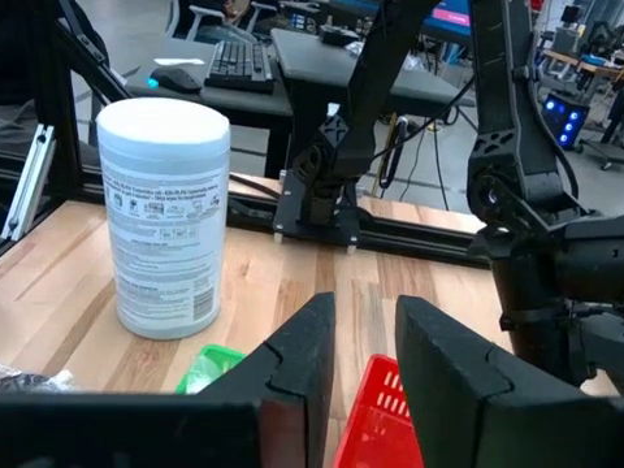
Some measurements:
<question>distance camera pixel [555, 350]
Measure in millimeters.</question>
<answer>About 346 mm from the camera.</answer>
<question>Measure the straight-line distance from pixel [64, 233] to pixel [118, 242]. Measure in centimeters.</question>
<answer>Roughly 22.0 cm.</answer>
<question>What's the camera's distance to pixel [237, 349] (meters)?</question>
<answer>About 0.436 m from the camera.</answer>
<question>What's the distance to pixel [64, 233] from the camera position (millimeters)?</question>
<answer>That's 547 mm.</answer>
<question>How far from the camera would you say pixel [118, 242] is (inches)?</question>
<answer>The camera is 15.0 in from pixel [118, 242].</answer>
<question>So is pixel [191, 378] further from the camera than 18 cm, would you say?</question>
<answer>yes</answer>
